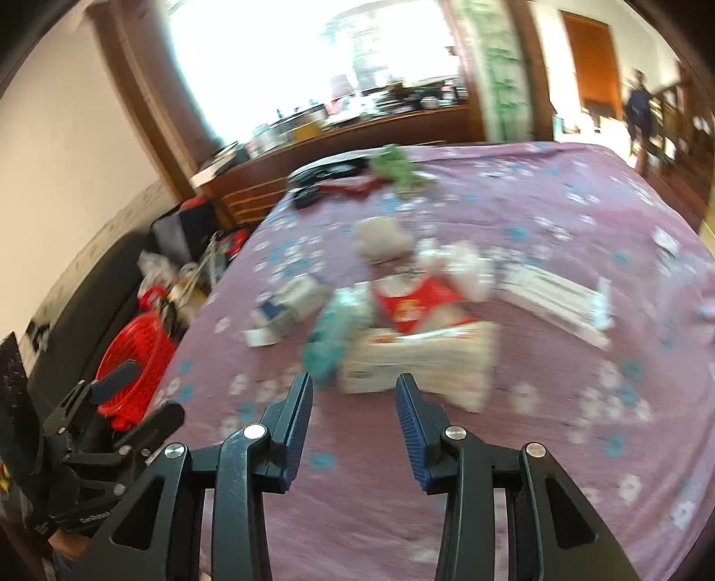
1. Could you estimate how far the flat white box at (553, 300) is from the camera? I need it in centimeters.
Somewhere near 21.3 cm.
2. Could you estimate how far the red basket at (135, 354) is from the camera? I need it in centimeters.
Somewhere near 42.9 cm.
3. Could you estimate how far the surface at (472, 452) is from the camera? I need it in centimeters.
Somewhere near 6.7 cm.
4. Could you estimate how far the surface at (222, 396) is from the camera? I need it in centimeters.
Somewhere near 28.2 cm.
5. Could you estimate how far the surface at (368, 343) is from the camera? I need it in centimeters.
Somewhere near 20.9 cm.
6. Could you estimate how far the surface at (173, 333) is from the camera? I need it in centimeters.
Somewhere near 74.3 cm.
